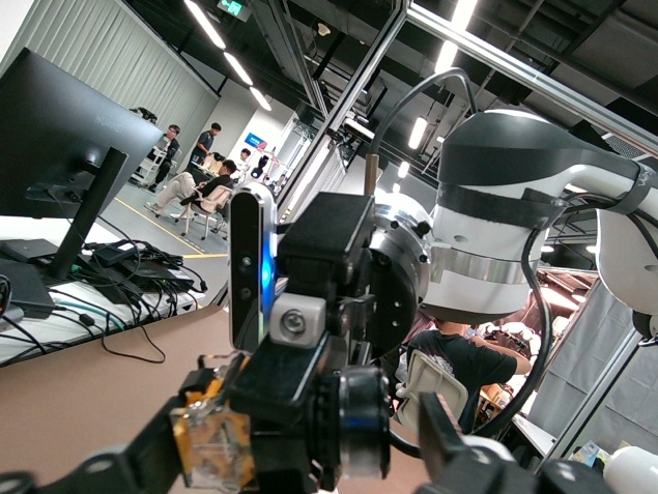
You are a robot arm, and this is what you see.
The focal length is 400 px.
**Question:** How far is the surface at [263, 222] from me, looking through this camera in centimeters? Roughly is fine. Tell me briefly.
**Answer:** About 16 cm from the camera.

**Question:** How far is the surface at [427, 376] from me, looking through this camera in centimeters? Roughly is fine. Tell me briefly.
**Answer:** About 183 cm from the camera.

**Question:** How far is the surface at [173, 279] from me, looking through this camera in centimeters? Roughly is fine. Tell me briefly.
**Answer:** About 121 cm from the camera.

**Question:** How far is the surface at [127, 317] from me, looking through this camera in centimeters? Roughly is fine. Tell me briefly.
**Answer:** About 95 cm from the camera.

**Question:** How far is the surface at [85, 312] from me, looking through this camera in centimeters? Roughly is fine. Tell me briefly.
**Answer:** About 86 cm from the camera.

